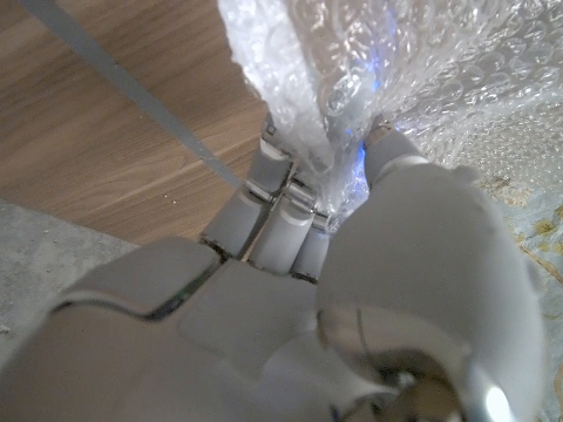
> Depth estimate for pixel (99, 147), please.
32.0 centimeters
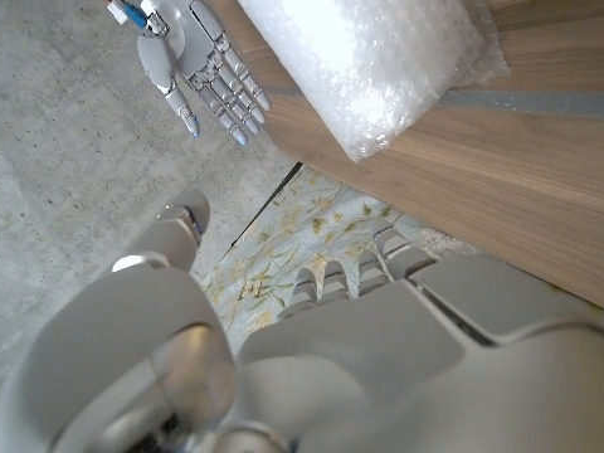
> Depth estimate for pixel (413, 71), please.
20.6 centimeters
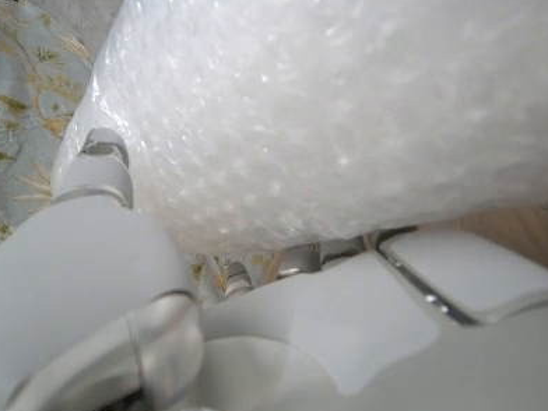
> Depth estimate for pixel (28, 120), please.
52.8 centimeters
